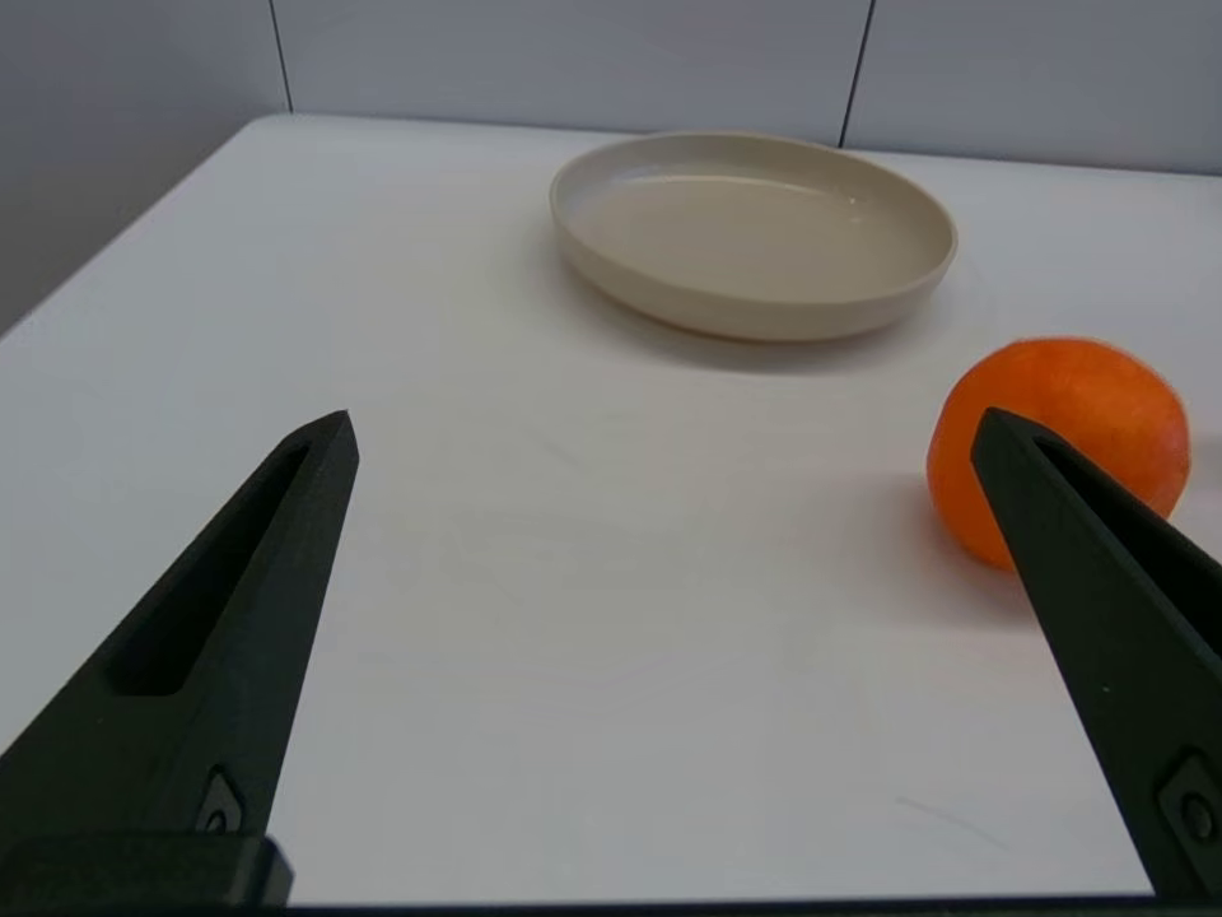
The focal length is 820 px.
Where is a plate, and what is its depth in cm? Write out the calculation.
Pixel: (763, 240)
Opposite edges: (553, 212), (949, 261)
Size in pixels = √((949 - 553)² + (261 - 212)²) = 399 px
Actual size ≈ 20.4 cm
Distance = focal length · actual size / size in pixels = 820 · 20.4 / 399 = 41.9 cm
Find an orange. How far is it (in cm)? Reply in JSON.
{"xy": [1063, 380], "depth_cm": 25.0}
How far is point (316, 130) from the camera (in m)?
0.57
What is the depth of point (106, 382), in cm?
34.6
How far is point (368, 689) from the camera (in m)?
0.24
